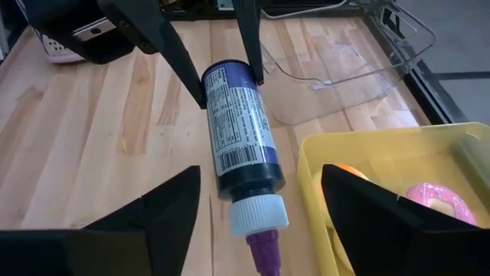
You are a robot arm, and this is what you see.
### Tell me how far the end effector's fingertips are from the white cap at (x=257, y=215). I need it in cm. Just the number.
1.6

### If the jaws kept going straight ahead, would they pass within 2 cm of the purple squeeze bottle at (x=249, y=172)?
Yes.

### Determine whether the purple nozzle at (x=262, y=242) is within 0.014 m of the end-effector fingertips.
No.

